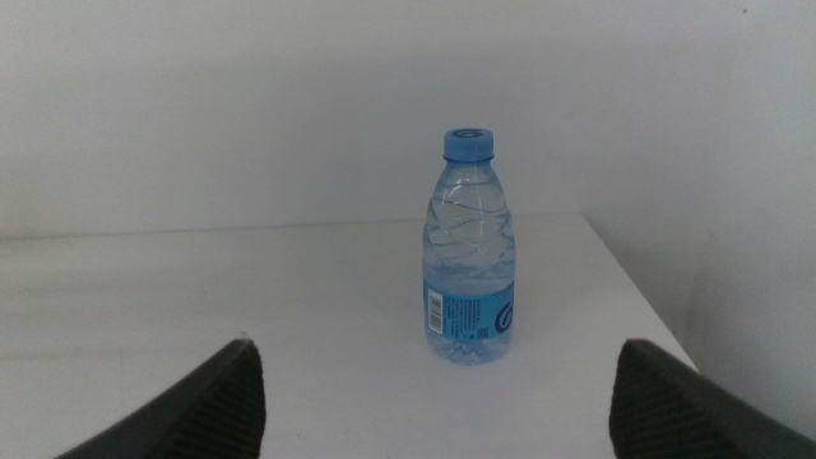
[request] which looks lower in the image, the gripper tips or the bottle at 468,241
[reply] the gripper tips
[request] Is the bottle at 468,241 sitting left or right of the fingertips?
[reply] right
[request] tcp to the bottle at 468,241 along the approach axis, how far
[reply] roughly 26 cm
